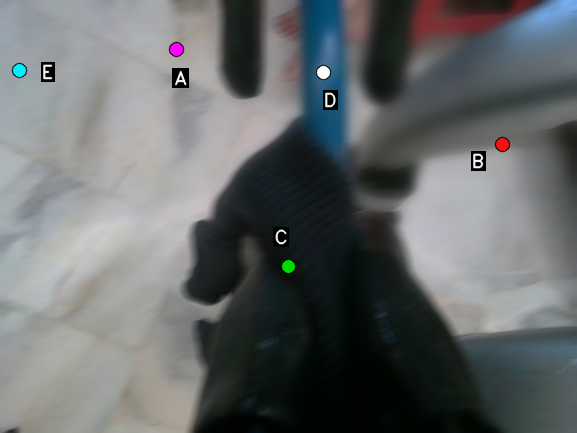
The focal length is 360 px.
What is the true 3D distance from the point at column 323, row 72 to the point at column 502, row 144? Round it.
Roughly 27 centimetres.

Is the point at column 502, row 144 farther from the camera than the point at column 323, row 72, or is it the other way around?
The point at column 502, row 144.

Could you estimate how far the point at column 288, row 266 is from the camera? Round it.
Roughly 6 centimetres.

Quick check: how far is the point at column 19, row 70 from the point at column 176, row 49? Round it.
Roughly 35 centimetres.

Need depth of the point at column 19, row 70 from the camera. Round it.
Roughly 82 centimetres.

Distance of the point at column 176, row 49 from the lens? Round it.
Roughly 85 centimetres.

